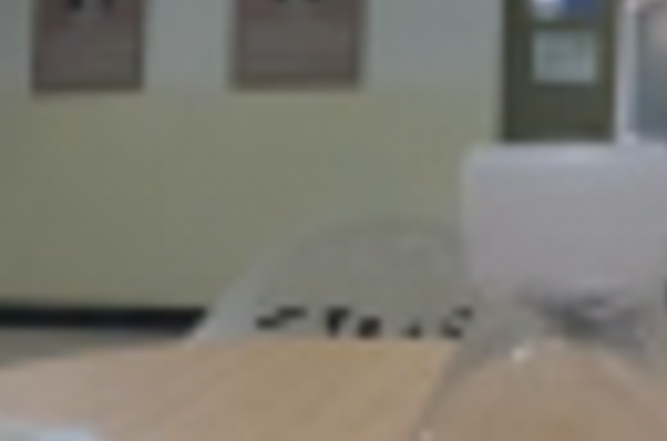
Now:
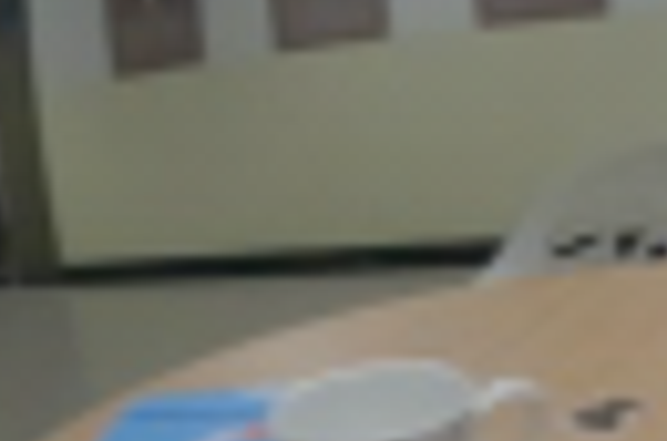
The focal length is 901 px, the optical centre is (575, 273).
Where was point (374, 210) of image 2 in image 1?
[112, 268]
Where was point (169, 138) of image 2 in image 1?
out of view
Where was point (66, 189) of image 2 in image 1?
out of view
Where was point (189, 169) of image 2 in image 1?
out of view
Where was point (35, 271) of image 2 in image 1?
out of view
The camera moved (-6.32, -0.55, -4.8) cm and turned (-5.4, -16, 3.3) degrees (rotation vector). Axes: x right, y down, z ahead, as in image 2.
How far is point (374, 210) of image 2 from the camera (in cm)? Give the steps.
Match in image 1: (112, 268)
Lens distortion: too large to triangulate
Depth by eye ≈ 413.1 cm
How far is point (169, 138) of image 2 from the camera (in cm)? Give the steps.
Match in image 1: out of view, so can't triangulate
Depth by eye ≈ 414.1 cm
